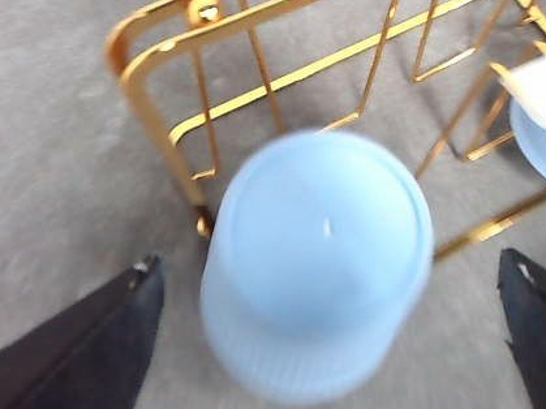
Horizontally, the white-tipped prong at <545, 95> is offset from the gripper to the right.
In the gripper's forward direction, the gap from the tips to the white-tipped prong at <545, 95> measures 2.6 inches.
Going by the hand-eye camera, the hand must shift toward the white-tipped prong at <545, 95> up.
